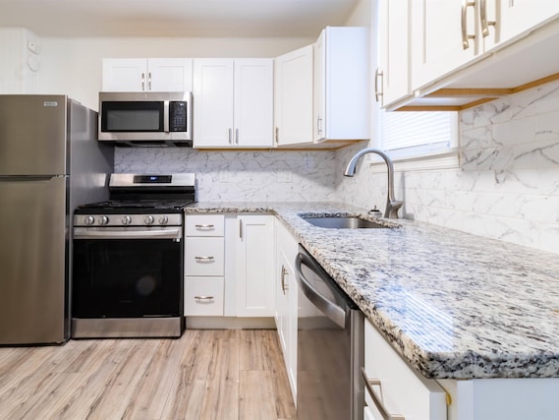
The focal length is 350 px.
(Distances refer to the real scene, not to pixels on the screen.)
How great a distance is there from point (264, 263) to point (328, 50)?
1.56 m

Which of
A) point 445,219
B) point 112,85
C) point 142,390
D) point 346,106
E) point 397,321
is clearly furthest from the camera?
point 112,85

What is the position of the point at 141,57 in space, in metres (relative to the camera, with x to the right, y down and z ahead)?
(-1.24, -1.37, 3.19)

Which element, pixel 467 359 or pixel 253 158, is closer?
pixel 467 359

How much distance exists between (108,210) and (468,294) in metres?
2.39

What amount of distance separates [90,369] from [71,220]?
3.21 ft

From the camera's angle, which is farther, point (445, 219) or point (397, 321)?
point (445, 219)

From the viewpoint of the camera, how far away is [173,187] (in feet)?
10.1

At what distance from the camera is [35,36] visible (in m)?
3.12

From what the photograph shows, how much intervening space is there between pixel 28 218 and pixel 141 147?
108cm

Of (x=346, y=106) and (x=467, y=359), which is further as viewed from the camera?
(x=346, y=106)

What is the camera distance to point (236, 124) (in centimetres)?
286

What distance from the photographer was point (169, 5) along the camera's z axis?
261 cm

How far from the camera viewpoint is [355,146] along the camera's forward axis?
2.66m

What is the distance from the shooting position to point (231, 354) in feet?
7.38

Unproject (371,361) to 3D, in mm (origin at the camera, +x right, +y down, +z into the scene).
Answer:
(164, 269, 621)

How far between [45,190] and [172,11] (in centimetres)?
160

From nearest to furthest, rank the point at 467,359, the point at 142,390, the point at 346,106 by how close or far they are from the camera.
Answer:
1. the point at 467,359
2. the point at 142,390
3. the point at 346,106

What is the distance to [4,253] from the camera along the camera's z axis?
93.0 inches

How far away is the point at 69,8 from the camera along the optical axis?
2.67 metres

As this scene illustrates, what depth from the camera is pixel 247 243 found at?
261 cm

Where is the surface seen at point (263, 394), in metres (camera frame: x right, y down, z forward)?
(-0.08, 0.95, 1.81)
